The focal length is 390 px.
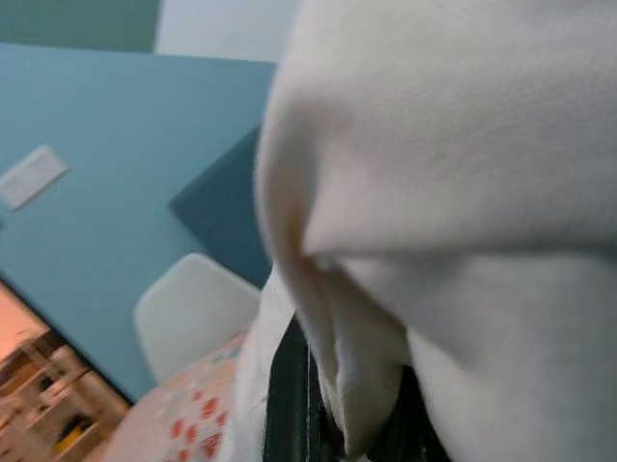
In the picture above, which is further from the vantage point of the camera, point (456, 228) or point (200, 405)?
point (200, 405)

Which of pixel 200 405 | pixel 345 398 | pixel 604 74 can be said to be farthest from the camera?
pixel 200 405

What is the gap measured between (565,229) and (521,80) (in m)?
0.018

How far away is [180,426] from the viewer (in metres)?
0.710

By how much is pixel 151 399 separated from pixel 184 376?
0.083 m

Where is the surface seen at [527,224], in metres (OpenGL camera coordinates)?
(0.026, 0.001, -0.047)

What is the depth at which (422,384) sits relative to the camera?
2.38 inches

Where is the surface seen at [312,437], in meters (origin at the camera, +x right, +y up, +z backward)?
(0.001, -0.032, -0.061)

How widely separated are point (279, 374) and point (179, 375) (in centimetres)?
92.3

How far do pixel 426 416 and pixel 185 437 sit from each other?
0.729 metres

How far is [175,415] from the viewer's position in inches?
29.50

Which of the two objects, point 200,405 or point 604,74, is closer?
point 604,74

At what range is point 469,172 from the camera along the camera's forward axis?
4.8 centimetres

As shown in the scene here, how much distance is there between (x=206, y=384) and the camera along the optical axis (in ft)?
2.529

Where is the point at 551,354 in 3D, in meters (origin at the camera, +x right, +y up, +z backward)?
(0.031, -0.016, -0.050)

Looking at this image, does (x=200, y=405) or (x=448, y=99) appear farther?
(x=200, y=405)

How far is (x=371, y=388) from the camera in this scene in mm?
64

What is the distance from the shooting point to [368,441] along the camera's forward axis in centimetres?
6.9

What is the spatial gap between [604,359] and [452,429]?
0.022 metres

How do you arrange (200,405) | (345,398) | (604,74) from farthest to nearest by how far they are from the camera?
(200,405) > (345,398) > (604,74)

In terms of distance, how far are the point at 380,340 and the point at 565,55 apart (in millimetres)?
44

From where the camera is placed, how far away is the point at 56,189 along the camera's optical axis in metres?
0.983

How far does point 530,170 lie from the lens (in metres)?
0.046
